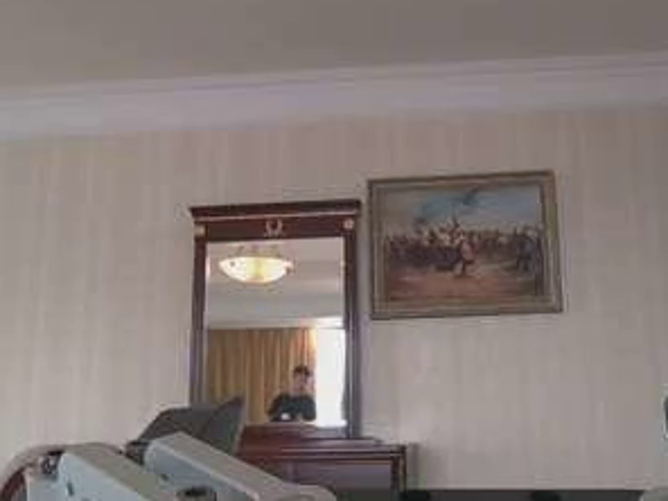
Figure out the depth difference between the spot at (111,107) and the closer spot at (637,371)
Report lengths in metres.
around 0.59 m
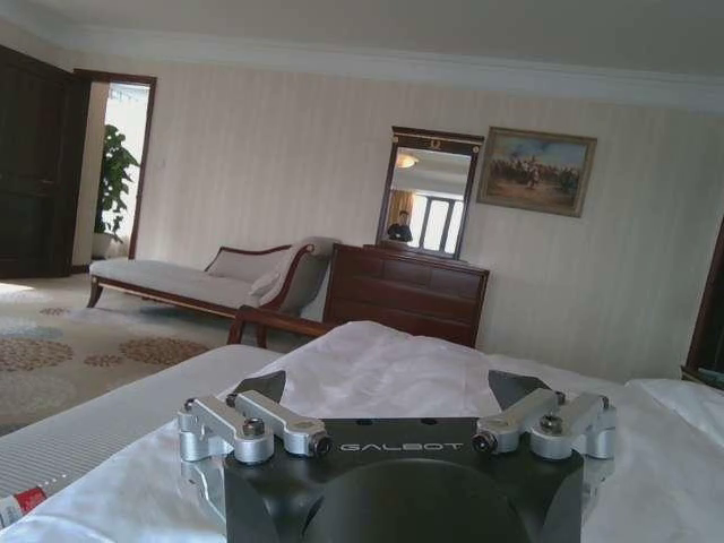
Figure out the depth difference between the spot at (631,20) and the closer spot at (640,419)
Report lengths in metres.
around 1.43 m
